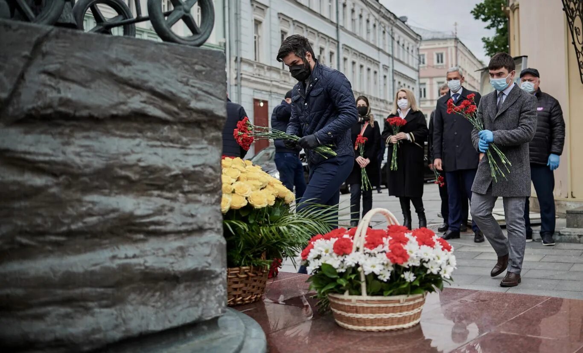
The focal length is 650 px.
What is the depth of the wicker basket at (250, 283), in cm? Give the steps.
Edge pixels: (227, 286), (266, 286)
Real size ≈ 20.8 cm
Apparent size = 266 − 227 = 39 px
Distance = focal length × real size ÷ apparent size = 650 × 20.8 ÷ 39 = 346.7 cm
